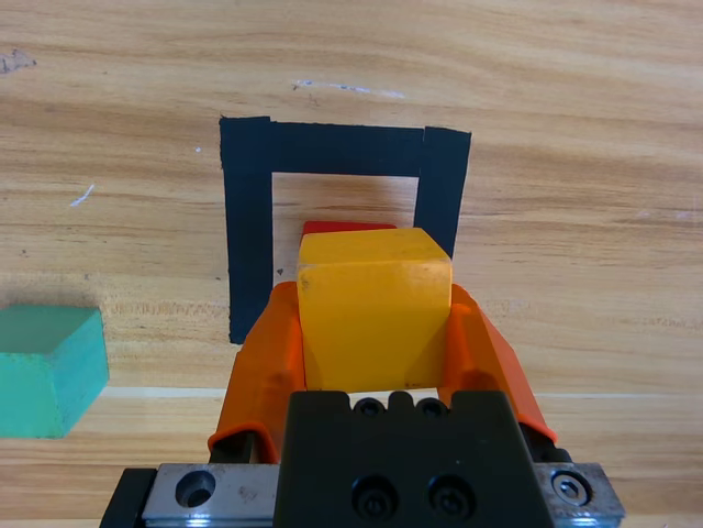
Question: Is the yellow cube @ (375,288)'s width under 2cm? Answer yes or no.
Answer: No

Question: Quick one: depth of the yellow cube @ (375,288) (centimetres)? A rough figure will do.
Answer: The depth is 11cm.

